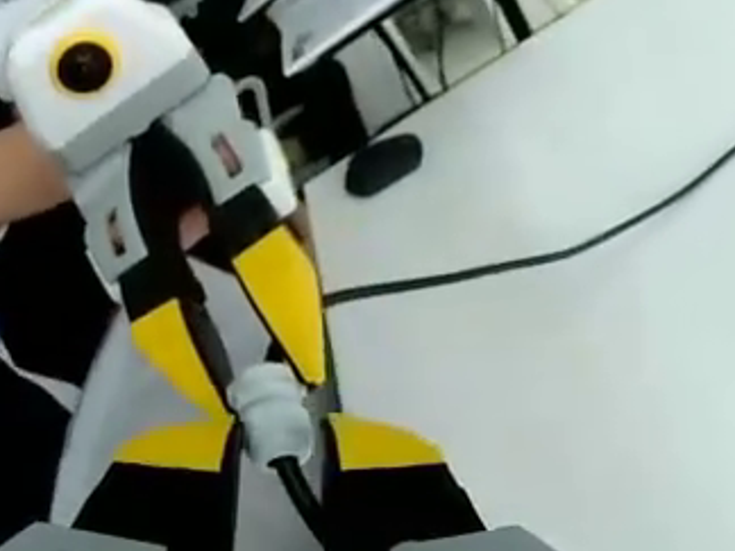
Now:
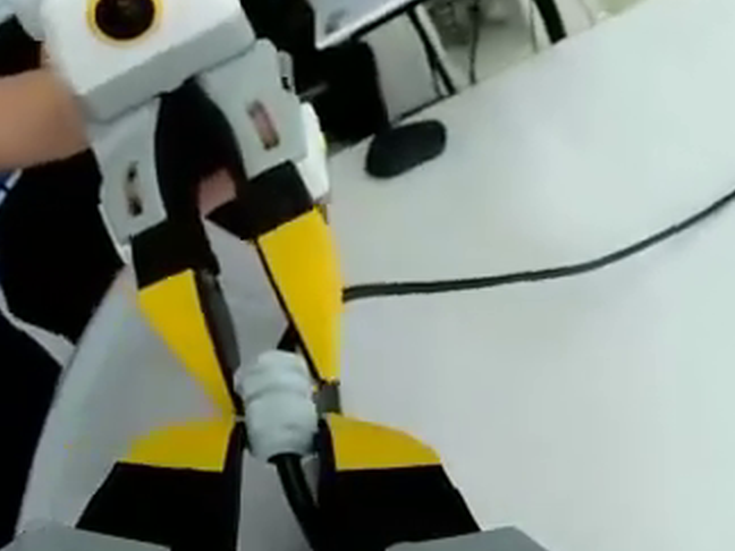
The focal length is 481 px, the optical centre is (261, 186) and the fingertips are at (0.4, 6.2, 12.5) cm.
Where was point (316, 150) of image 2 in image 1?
[279, 172]
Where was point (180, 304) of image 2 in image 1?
[169, 332]
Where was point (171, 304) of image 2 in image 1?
[161, 333]
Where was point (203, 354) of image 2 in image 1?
[194, 375]
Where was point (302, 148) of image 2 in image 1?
[265, 172]
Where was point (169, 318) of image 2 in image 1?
[160, 346]
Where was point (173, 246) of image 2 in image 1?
[157, 278]
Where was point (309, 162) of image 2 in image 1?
[273, 183]
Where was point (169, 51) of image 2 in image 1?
[131, 97]
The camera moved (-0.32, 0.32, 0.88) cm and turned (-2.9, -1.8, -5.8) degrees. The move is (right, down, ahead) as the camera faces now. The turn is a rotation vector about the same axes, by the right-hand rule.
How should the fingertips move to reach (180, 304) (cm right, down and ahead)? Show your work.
In image 1: (169, 332)
Lens distortion: small
With the camera's turn undone = (169, 332) rotated by (2.9, 1.8, 5.8) degrees = (173, 296)
Parallax in y = 296 − 304 = -8 px, too small to triangulate
Depth ≈ 14.4 cm
Right of the camera ≈ -2.5 cm
Down from the camera ≈ 3.7 cm
Offset = (right, down, depth) − fingertips = (-2.5, 3.7, 14.4) − (0.4, 6.2, 12.5) = (-2.9, -2.5, 1.9) cm
Would closing now pinch that exact spot? no
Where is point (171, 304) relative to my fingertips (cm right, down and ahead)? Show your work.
In image 1: (161, 333)
Lens distortion: small
With the camera's turn undone = (161, 333) rotated by (2.9, 1.8, 5.8) degrees = (165, 296)
Parallax in y = 296 − 304 = -8 px, too small to triangulate
Depth ≈ 14.5 cm
Right of the camera ≈ -2.8 cm
Down from the camera ≈ 3.7 cm
Offset = (right, down, depth) − fingertips = (-2.8, 3.7, 14.5) − (0.4, 6.2, 12.5) = (-3.2, -2.5, 2.0) cm
Would closing now pinch that exact spot? no
